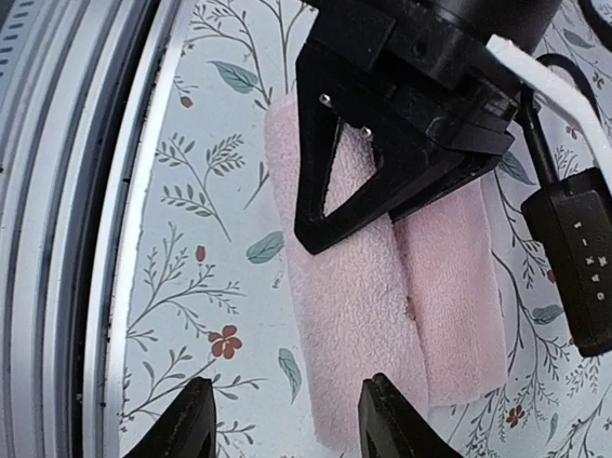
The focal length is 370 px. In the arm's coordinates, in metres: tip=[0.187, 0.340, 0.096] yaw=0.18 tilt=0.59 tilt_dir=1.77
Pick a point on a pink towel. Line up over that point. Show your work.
Pink towel: at (359, 333)
Going straight down, the gripper lands at: (288, 329)
Gap right in the image: about 0.028 m
Gap up in the image: about 0.007 m
Image right, in the arm's axes = (cos(yaw), sin(yaw)) = (cos(0.18), sin(0.18)) = (0.984, 0.179)
Image up, in the arm's axes = (-sin(yaw), cos(yaw)) = (-0.179, 0.984)
Move = gap right * image right + gap up * image up = 0.028 * (0.984, 0.179) + 0.007 * (-0.179, 0.984) = (0.026, 0.012) m
Goal = tip + move = (0.187, 0.340) + (0.026, 0.012) = (0.213, 0.352) m
Length of the move = sqrt(0.026^2 + 0.012^2) = 0.029 m
Lined up already (within 0.02 m)? 0.029 >= 0.02, so no
